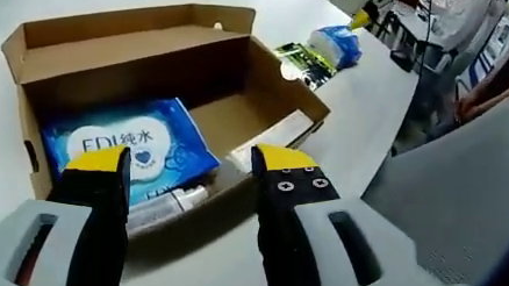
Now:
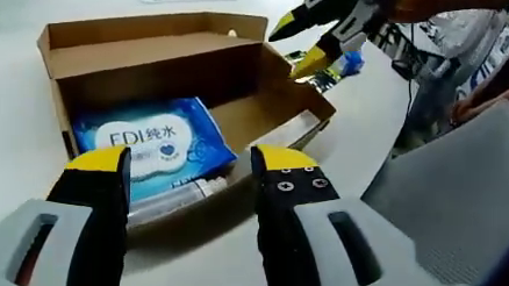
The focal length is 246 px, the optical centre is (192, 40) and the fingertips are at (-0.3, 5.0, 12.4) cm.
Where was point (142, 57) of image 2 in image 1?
[118, 55]
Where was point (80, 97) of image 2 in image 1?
[51, 100]
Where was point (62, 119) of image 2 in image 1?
[26, 126]
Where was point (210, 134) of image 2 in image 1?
[191, 138]
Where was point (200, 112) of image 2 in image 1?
[180, 114]
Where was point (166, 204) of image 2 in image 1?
[141, 215]
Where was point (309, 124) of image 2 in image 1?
[301, 127]
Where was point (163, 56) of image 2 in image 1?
[141, 53]
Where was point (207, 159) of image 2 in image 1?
[187, 167]
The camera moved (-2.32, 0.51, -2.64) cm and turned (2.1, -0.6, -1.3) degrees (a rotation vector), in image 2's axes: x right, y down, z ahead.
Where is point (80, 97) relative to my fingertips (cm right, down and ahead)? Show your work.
In image 1: (51, 100)
Lens distortion: too large to triangulate
Estimated depth ≈ 23.3 cm
Right of the camera ≈ -11.7 cm
Down from the camera ≈ 5.9 cm
From the fingertips = (right, down, depth) - fingertips = (-11.7, 5.9, 23.3) - (-0.3, 5.0, 12.4) = (-11.4, 0.9, 10.9) cm
Between the fingers? no
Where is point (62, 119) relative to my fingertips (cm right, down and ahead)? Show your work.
In image 1: (26, 126)
Lens distortion: too large to triangulate
Estimated depth ≈ 17.9 cm
Right of the camera ≈ -11.1 cm
Down from the camera ≈ 6.7 cm
From the fingertips = (right, down, depth) - fingertips = (-11.1, 6.7, 17.9) - (-0.3, 5.0, 12.4) = (-10.8, 1.7, 5.5) cm
Between the fingers? no
